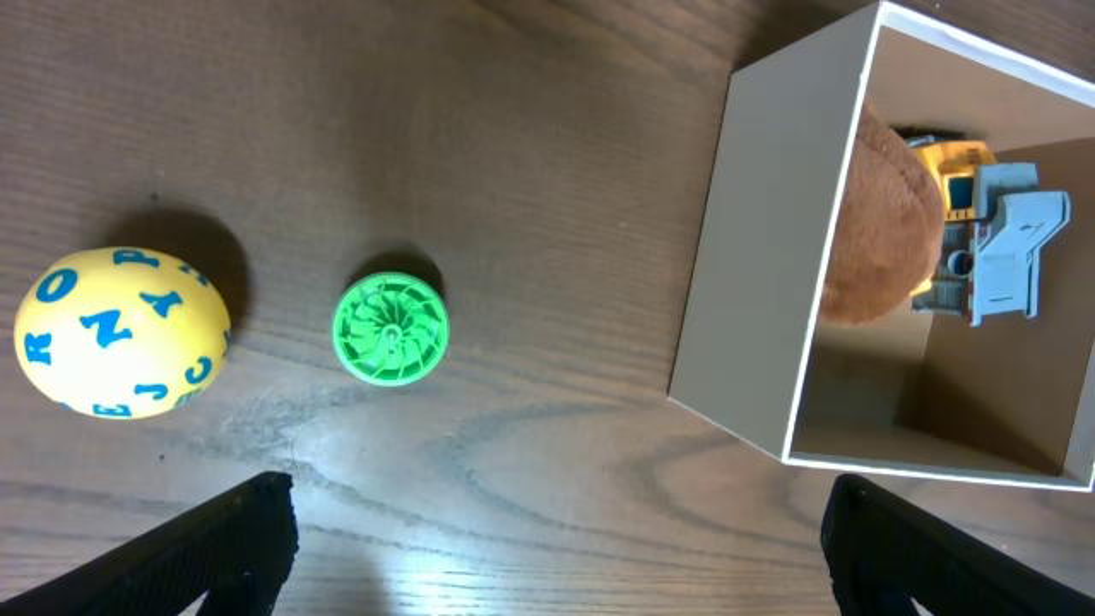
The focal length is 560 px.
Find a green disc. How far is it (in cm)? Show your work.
Pixel: (389, 327)
Opposite edges: (332, 329), (449, 329)
Size in the image = 449 - 332 = 117 px
Real size ~ 5.1 cm
Distance from the camera = focal length * real size / size in the image = 560 * 5.1 / 117 = 24.4 cm
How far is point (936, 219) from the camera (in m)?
0.27
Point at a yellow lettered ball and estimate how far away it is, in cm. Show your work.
Pixel: (124, 336)
Opposite edges: (122, 248), (122, 418)
Size in the image = 418 - 248 = 170 px
Real size ~ 6.2 cm
Distance from the camera = focal length * real size / size in the image = 560 * 6.2 / 170 = 20.4 cm
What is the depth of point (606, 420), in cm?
31.1
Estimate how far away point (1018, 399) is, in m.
0.30
